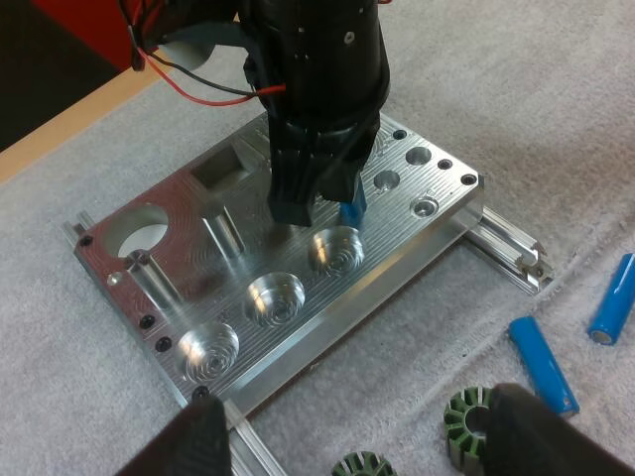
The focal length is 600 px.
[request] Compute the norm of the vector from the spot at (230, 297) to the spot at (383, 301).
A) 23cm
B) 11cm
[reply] B
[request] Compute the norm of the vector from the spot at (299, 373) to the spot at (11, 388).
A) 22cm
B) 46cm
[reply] A
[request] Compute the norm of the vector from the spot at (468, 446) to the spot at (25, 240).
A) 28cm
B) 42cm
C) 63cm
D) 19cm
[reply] B
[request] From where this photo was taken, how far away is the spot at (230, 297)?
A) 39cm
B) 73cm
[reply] A
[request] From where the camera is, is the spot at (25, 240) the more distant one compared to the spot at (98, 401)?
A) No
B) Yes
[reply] B
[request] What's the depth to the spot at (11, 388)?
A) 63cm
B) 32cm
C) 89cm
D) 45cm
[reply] D
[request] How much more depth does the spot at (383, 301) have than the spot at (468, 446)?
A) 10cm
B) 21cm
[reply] A
